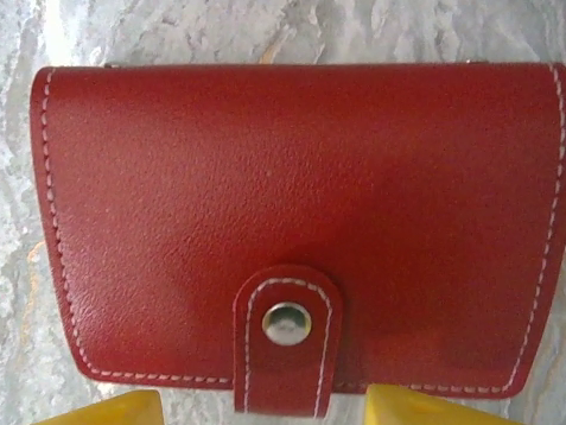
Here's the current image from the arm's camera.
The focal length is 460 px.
Say whether the card holder seen at (293, 175) is located less than 7 inches from the camera that shot this.
Answer:
Yes
How far do you reckon the surface at (57, 384) is from the card holder seen at (293, 175)?
Answer:
Approximately 3.7 inches
Estimate depth: the surface at (132, 348).
Answer:
Approximately 4.0 inches
What's the depth of the surface at (39, 289) in this frame?
Answer:
Approximately 4.8 inches
Straight-line distance, the surface at (279, 344) to the surface at (132, 348)?
Answer:
Approximately 1.4 inches
